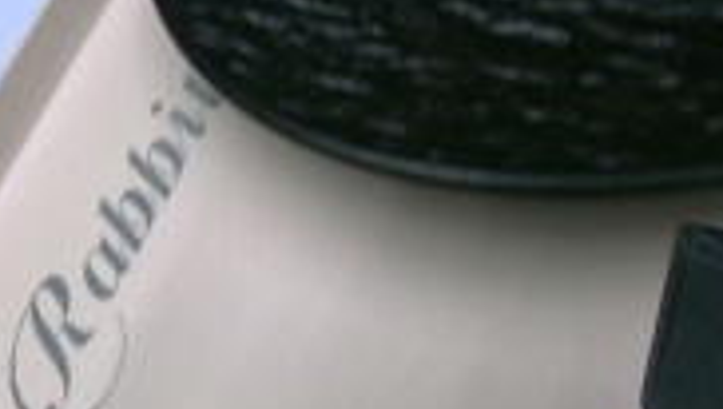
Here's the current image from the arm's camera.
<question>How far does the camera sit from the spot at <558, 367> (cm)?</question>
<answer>13.5</answer>
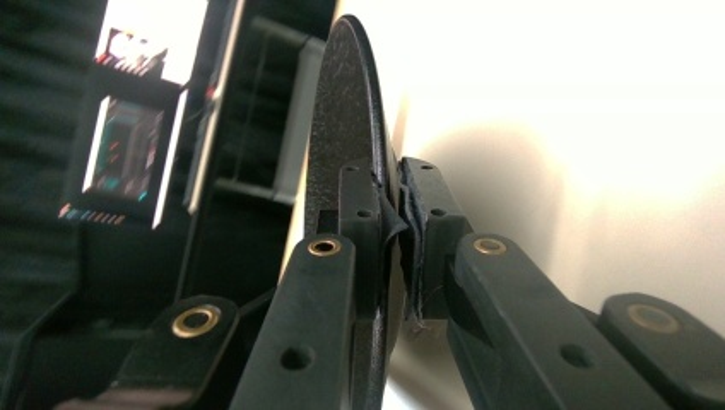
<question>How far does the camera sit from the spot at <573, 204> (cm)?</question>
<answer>15.8</answer>
